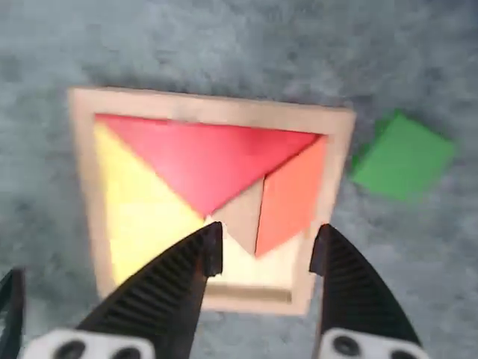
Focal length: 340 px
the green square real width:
3.5 centimeters
